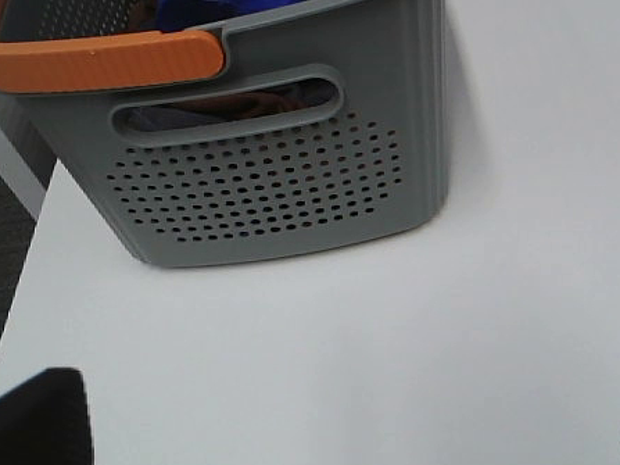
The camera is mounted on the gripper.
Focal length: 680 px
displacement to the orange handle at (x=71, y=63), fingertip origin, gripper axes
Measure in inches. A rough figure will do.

5 inches left, then 1 inch up, then 9 inches forward

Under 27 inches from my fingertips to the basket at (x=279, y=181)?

yes

